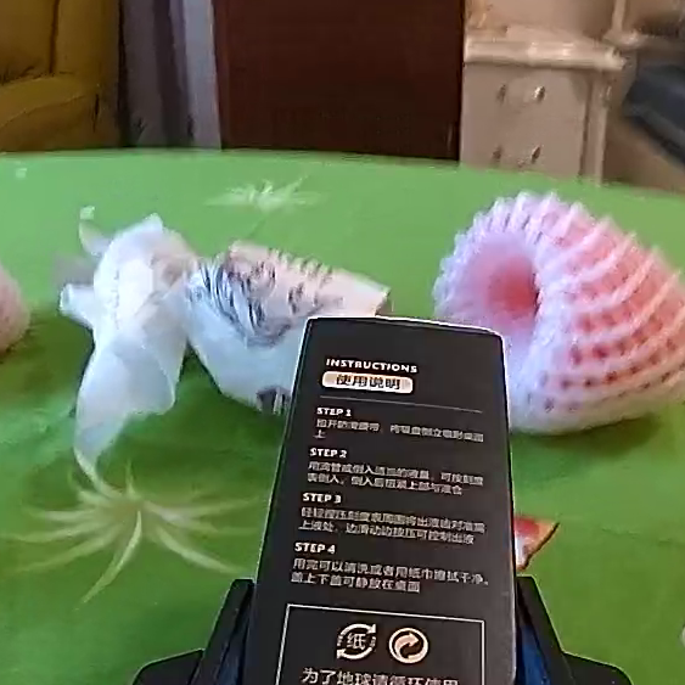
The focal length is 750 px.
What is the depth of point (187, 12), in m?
1.454
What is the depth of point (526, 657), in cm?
10.0
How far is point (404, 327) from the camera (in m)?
0.142
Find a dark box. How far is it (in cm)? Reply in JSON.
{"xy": [379, 667], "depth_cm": 9.7}
